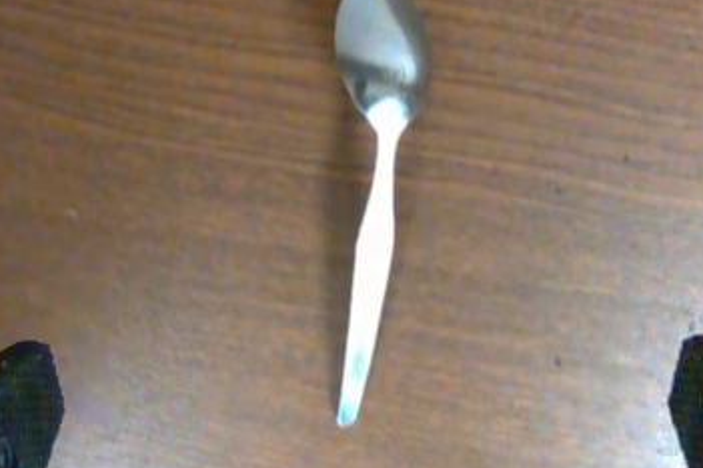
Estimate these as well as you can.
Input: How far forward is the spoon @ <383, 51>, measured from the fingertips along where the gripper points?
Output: 95 mm ahead.
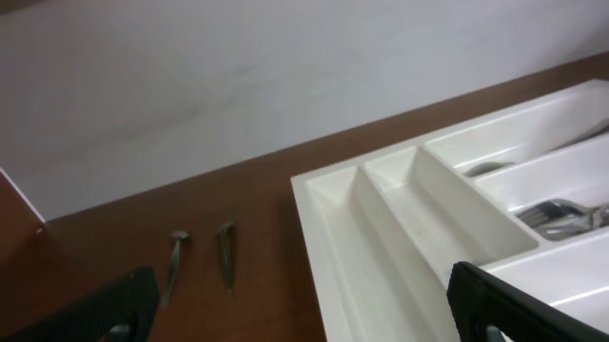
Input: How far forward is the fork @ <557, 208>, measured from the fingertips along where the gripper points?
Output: 182 mm ahead.
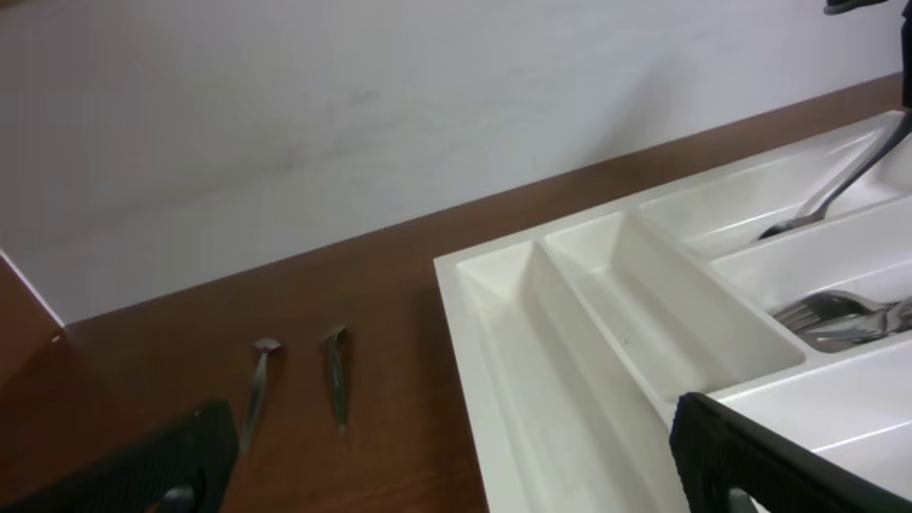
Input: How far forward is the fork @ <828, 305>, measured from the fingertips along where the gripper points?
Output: 183 mm ahead.
